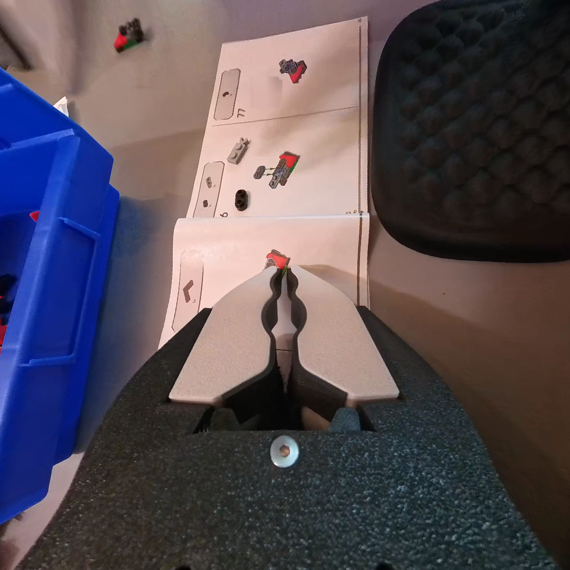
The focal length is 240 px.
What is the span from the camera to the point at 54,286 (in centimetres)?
12.9

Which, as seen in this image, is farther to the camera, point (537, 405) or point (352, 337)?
point (537, 405)

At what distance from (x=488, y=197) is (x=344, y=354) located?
0.385 ft

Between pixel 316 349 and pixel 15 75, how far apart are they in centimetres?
47.8

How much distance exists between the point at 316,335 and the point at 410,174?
0.112m

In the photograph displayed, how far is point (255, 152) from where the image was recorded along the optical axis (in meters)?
0.183

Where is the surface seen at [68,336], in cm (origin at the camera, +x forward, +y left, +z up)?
(13.3, 12.0, -2.9)

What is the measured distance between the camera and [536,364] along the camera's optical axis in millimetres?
114

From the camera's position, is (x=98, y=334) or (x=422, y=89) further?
(x=98, y=334)

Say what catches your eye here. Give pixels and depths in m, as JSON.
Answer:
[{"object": "small grey flat brick", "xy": [238, 151], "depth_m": 0.183}, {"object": "white paper booklet", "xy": [311, 101], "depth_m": 0.184}, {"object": "dark bumpy cushion", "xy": [478, 123], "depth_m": 0.132}, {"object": "small black rounded brick", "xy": [242, 199], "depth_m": 0.168}, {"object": "smooth tan counter", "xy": [145, 111], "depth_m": 0.222}]

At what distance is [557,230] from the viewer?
0.370 feet

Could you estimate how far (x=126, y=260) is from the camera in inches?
7.13

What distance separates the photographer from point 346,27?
0.196m

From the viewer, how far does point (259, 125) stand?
0.189 meters

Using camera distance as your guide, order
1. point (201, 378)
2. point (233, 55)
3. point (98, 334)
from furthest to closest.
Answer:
1. point (233, 55)
2. point (98, 334)
3. point (201, 378)

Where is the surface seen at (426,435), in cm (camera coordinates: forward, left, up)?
(5.6, -3.3, -3.5)

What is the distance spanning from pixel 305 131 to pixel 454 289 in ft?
0.484

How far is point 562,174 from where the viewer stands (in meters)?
0.117
